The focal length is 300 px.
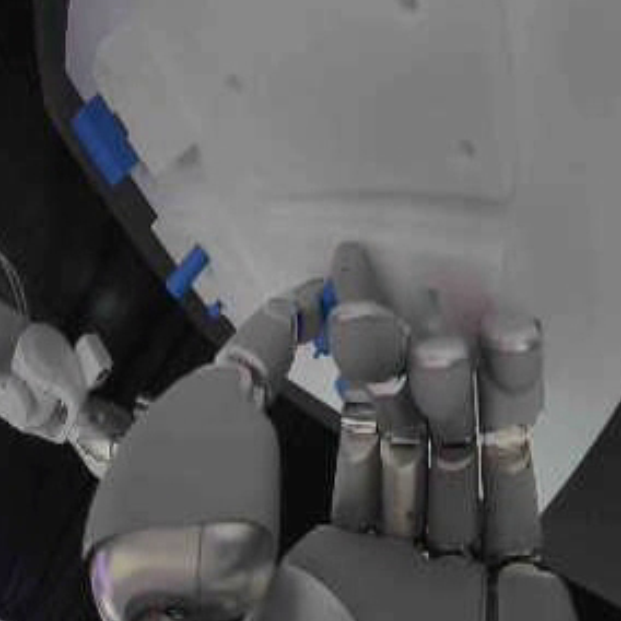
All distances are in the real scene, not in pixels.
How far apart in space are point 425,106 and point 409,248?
41 mm

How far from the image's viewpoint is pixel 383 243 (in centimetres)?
10.5

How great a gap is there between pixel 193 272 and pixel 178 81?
117 millimetres

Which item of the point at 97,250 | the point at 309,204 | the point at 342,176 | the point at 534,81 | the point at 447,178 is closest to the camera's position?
the point at 534,81

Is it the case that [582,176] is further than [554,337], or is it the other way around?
[554,337]

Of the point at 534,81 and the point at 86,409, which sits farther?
the point at 86,409

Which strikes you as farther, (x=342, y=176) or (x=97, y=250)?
(x=97, y=250)

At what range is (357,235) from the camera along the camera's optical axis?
114 millimetres

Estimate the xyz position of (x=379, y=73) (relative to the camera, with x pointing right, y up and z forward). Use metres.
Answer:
(0.016, 0.048, 0.067)

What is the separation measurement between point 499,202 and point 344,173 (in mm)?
49

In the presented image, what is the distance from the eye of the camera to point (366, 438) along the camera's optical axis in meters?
0.107

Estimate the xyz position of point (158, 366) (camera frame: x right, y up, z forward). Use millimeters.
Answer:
(-653, -175, 1189)

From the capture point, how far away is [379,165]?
8.5 centimetres

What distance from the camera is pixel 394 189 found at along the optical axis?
8.7 centimetres

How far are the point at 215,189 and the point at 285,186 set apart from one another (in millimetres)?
75

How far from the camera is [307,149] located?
10.1cm

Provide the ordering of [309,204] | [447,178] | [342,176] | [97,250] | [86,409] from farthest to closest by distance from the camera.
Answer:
[97,250] → [86,409] → [309,204] → [342,176] → [447,178]

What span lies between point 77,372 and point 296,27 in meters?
0.376

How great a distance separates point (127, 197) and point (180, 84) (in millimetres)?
323

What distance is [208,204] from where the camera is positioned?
0.648ft

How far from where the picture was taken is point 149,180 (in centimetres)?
25.0

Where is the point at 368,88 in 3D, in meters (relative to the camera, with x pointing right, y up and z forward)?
(0.014, 0.047, 0.072)

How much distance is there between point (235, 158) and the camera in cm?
14.0
